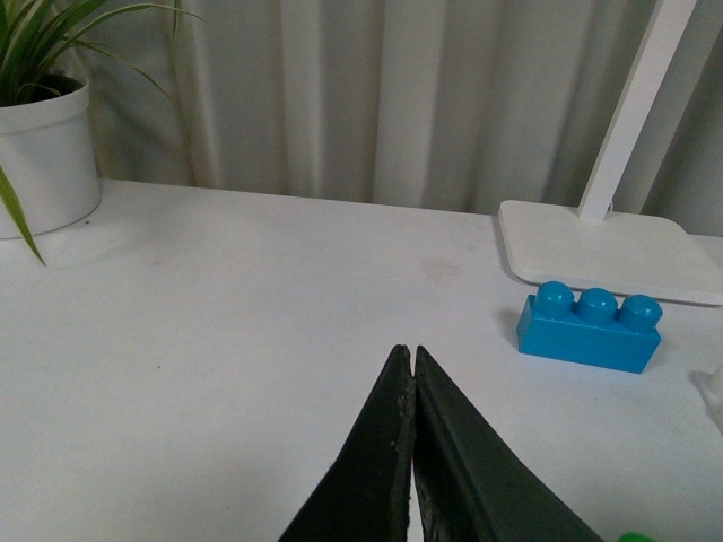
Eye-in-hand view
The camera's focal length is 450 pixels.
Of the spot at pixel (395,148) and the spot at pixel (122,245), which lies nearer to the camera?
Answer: The spot at pixel (122,245).
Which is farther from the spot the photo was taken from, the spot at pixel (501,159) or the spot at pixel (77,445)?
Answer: The spot at pixel (501,159).
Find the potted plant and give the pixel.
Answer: (45,151)
